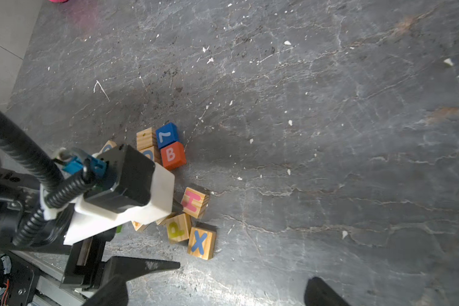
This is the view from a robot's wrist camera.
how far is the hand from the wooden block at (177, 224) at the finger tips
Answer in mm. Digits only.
177
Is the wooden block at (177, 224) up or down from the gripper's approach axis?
down
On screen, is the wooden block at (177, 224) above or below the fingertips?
above
